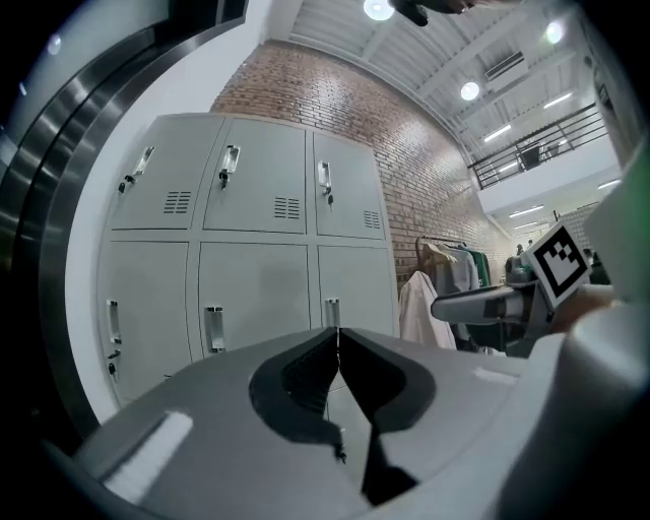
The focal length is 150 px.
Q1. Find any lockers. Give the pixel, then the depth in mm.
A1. <255, 274>, 319 millimeters

